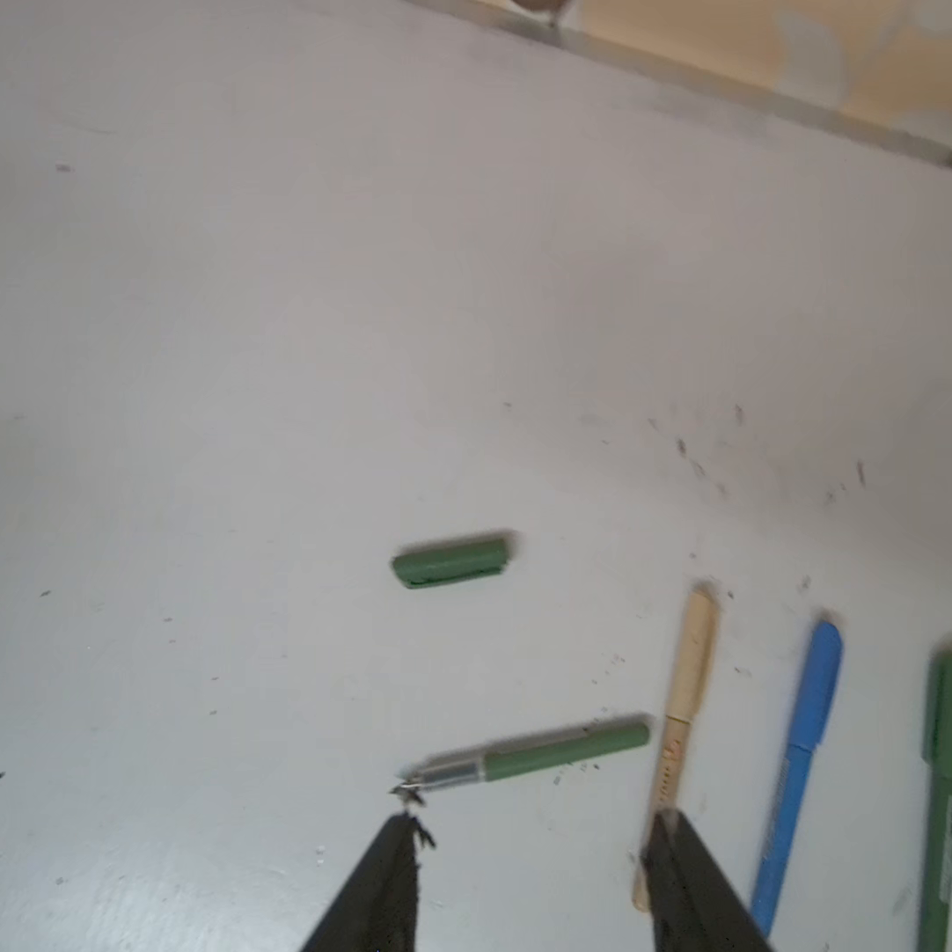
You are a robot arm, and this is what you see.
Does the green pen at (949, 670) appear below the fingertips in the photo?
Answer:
no
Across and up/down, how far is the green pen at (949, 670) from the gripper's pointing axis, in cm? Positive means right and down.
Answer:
+20.6, +10.9
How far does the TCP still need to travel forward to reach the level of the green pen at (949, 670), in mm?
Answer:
163
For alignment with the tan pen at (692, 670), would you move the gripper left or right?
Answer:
right
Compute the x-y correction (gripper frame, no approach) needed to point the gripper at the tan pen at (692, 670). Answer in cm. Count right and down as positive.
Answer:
+7.9, +10.6
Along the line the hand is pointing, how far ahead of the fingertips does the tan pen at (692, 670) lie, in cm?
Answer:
16.0
